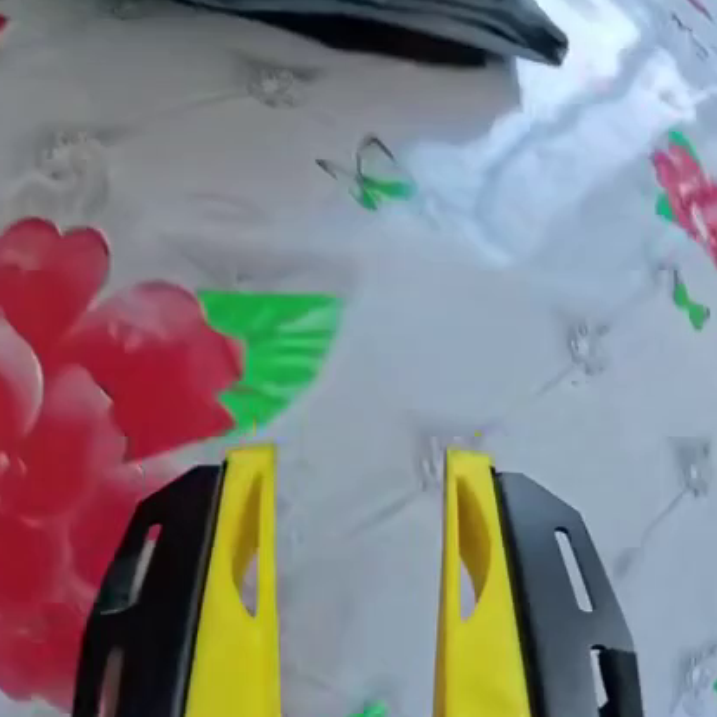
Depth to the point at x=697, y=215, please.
33.9 cm
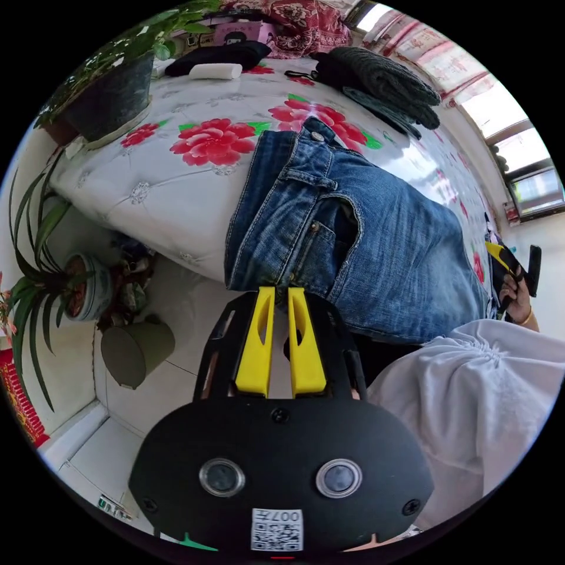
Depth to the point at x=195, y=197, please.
16.7 cm
